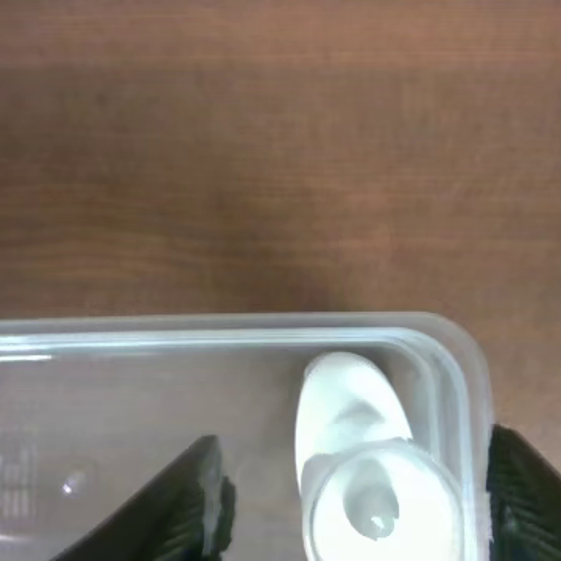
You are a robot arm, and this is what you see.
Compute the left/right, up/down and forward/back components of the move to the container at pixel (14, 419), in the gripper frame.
left 0.148 meters, then down 0.085 meters, then forward 0.111 meters
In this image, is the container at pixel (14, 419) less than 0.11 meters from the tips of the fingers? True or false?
false
